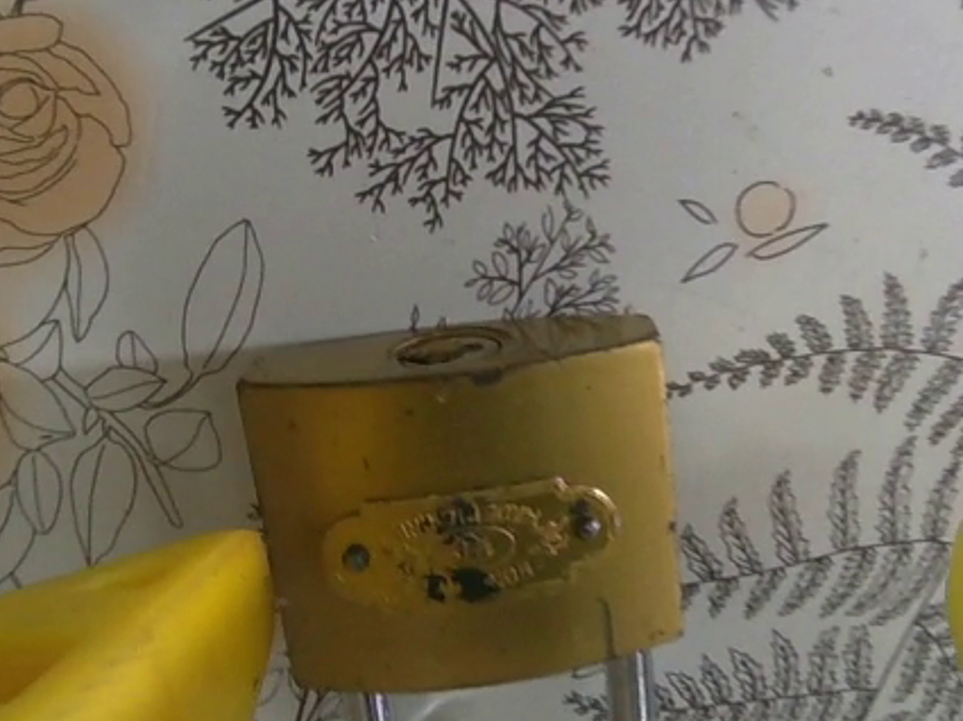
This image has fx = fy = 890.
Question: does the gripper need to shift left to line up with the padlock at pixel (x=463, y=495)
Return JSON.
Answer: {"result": true}

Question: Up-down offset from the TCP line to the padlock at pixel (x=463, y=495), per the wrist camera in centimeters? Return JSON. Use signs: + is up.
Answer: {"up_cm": 0.5}

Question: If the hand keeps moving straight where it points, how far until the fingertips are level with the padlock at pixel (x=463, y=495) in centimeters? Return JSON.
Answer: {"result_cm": 0.5}

